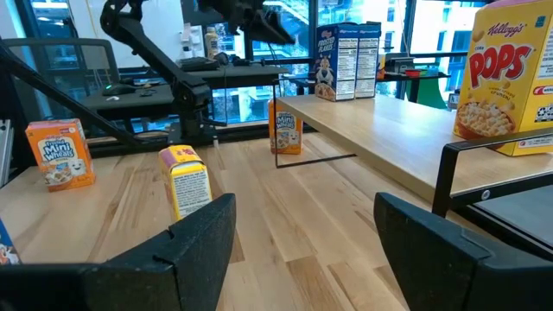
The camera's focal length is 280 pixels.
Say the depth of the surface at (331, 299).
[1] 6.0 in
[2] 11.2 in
2
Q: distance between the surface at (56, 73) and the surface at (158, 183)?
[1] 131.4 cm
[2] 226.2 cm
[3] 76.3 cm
1
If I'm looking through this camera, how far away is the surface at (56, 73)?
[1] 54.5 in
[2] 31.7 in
1
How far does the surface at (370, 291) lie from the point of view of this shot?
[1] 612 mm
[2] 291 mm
2
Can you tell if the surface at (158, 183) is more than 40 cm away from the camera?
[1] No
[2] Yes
2
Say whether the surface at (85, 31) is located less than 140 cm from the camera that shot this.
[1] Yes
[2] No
2
